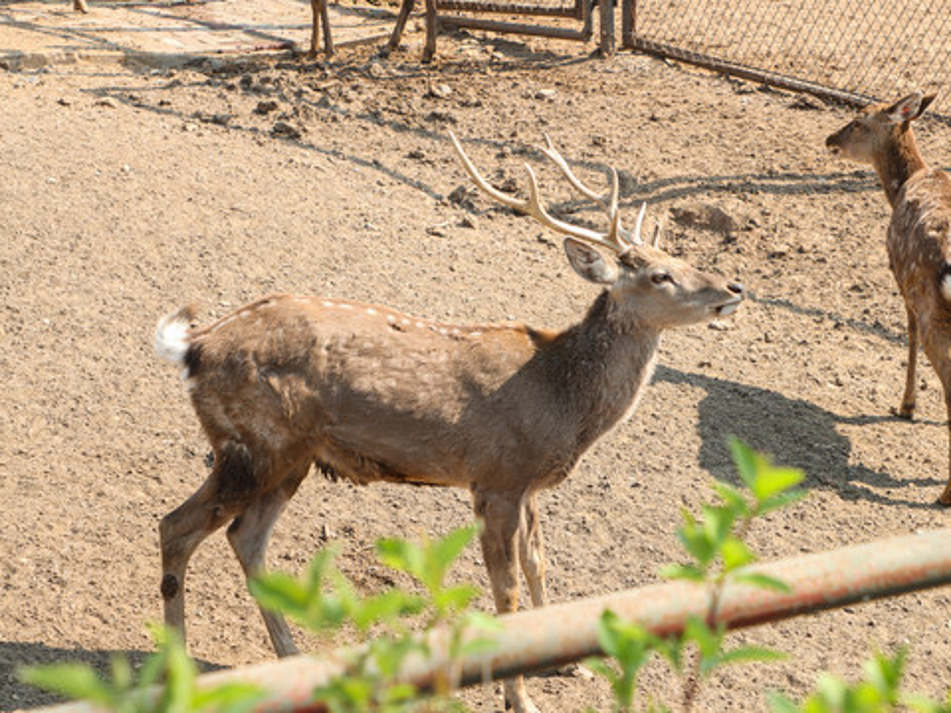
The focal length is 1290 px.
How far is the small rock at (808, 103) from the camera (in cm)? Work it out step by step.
Edge pixels: (791, 102), (827, 107)
Actual size: about 29.9 cm
Size in the image = sqrt((827 - 791)^2 + (107 - 102)^2) = 36 px
Depth = focal length * actual size / size in the image = 1290 * 29.9 / 36 = 1071.4 cm
